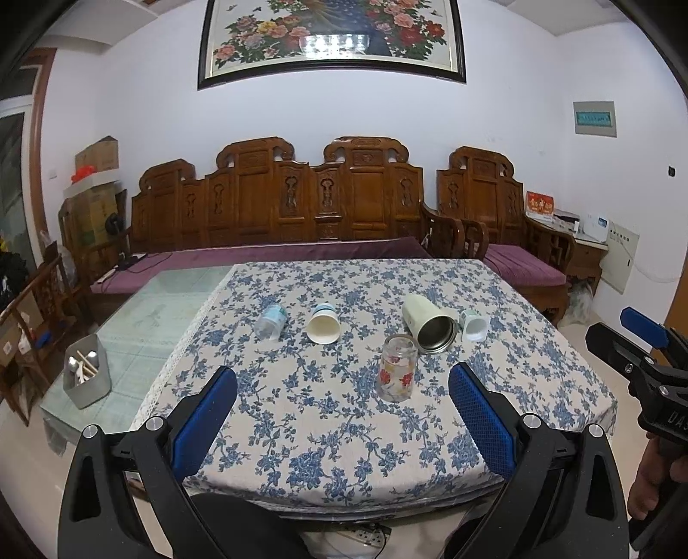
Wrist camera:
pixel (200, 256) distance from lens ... 140.9 cm
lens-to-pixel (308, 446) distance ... 33.8 cm
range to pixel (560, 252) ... 118.5 cm
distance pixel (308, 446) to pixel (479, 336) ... 43.4 cm
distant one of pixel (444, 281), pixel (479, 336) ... pixel (444, 281)
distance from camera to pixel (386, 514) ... 29.7 cm
